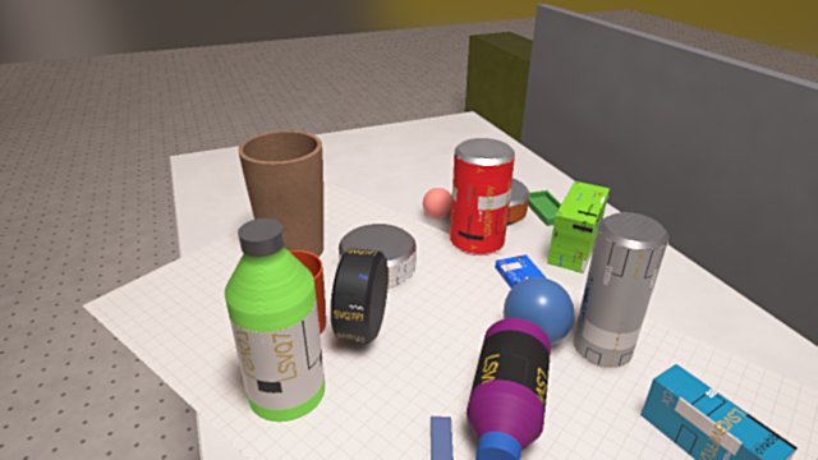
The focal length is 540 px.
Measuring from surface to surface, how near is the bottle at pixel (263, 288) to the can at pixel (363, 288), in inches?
0.8 inches
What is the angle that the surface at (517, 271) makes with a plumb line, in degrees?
90 deg
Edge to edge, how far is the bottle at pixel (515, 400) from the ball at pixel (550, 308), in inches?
0.5 inches
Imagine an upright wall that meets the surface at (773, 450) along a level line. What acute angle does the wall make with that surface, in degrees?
90 deg
